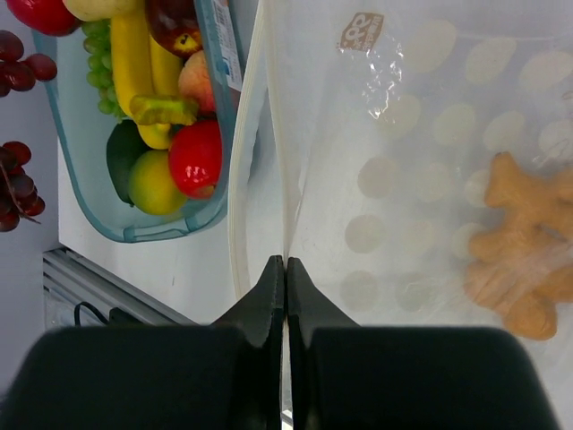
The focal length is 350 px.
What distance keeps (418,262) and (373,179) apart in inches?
3.19

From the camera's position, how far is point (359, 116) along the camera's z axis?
0.984 feet

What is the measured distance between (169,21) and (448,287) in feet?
1.113

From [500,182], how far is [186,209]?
29.7cm

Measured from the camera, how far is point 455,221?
0.283m

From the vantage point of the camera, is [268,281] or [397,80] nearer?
[268,281]

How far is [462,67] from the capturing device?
0.846ft

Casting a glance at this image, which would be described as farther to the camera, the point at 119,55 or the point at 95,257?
the point at 95,257

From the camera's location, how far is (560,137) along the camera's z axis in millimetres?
241

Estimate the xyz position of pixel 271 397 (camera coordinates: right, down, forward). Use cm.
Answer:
(-0.3, 3.2, 6.2)

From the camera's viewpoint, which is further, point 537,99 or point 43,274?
point 43,274

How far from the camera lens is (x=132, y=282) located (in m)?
0.525

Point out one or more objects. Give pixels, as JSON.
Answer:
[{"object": "pale zipper strip", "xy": [285, 171]}, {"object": "clear bag", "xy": [421, 117]}]

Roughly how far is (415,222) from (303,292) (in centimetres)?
22.2

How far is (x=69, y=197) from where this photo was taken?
0.567 metres

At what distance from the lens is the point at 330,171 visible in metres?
0.319

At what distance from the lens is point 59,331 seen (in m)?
0.035

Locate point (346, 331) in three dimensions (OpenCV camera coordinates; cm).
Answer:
(0.6, 1.1, 3.4)
